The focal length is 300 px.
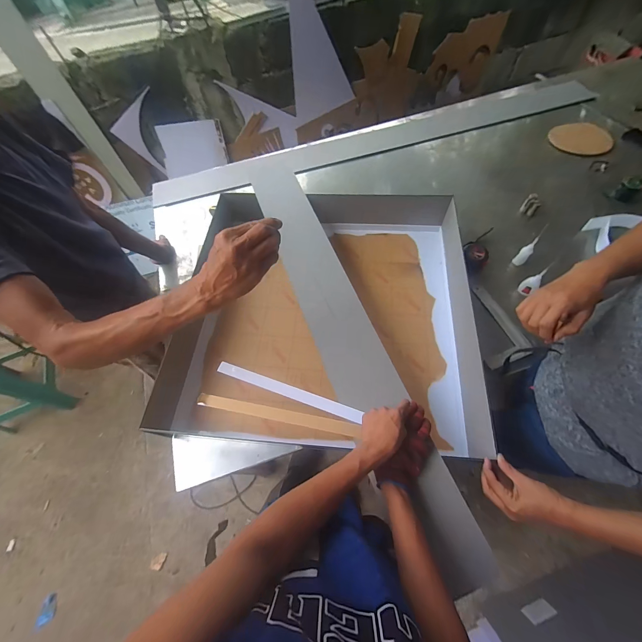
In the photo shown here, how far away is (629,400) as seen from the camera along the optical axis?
462 mm

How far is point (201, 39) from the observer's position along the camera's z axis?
135.6 centimetres

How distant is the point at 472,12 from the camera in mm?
1548

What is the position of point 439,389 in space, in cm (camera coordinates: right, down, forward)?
(33.9, 19.7, 85.5)

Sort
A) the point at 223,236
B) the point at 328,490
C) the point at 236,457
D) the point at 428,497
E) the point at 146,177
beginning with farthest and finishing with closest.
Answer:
the point at 146,177, the point at 236,457, the point at 428,497, the point at 328,490, the point at 223,236

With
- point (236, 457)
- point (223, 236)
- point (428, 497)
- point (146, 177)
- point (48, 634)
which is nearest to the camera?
point (223, 236)

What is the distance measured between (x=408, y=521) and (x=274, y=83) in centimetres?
197.4

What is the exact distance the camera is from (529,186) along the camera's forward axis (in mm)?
1066

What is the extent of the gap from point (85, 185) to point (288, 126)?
3.929ft

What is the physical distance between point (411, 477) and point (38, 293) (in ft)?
2.235

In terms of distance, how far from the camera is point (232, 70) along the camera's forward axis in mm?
1486

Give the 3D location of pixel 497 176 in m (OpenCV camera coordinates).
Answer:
(0.640, -0.524, 1.077)

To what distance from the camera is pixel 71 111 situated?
1.422 metres

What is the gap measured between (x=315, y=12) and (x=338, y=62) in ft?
0.756

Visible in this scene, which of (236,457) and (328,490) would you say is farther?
(236,457)

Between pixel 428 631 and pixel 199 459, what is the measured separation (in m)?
0.589

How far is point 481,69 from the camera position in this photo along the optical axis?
1813 millimetres

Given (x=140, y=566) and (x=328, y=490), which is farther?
(x=140, y=566)

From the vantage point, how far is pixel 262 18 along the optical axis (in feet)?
4.491

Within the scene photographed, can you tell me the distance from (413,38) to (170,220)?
1.581 m

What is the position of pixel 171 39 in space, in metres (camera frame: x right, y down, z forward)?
(-0.669, -1.257, 1.332)

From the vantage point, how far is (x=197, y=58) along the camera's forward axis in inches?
55.30

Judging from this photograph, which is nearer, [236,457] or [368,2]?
[236,457]
